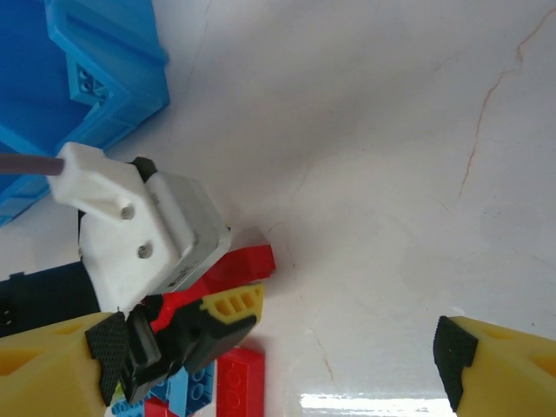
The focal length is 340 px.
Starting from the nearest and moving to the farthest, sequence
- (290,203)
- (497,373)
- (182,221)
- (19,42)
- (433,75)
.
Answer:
(497,373), (182,221), (433,75), (290,203), (19,42)

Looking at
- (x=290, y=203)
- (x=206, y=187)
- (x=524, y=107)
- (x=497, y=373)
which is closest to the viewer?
(x=497, y=373)

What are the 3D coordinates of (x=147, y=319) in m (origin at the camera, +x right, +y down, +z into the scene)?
(-0.066, 0.057, 0.175)

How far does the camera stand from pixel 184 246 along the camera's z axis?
136mm

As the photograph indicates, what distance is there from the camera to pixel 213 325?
0.183m

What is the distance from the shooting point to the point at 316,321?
246 mm

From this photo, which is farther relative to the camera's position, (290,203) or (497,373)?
(290,203)

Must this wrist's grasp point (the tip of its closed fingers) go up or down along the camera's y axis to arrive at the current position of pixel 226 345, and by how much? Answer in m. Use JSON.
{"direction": "down", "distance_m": 0.046}

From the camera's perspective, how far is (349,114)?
0.239 metres

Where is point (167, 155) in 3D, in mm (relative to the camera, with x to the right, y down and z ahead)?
(-110, -53, 344)

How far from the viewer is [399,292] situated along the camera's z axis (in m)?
0.216

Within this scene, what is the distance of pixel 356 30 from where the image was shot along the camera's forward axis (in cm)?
23.8

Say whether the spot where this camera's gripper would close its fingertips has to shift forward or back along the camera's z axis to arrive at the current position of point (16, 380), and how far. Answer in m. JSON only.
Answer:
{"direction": "back", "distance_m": 0.035}

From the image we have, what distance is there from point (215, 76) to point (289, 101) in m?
0.088

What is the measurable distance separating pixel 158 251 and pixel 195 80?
23.8 cm

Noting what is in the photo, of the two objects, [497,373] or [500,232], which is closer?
[497,373]

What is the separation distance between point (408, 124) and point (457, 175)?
0.044 m

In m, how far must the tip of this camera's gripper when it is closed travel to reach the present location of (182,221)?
0.064

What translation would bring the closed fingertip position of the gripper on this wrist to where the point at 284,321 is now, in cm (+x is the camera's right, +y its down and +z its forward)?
(0.5, 5.2, 16.7)

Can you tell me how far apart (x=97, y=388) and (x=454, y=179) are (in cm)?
20.0

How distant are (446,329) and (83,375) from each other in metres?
0.088

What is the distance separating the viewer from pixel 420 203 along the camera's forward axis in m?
0.211

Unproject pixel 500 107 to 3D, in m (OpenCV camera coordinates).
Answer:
(0.126, -0.057, 0.190)

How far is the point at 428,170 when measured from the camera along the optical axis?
0.687 ft

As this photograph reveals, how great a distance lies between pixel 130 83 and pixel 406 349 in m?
0.296

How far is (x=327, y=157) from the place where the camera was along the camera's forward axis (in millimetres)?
247

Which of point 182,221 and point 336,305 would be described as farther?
point 336,305
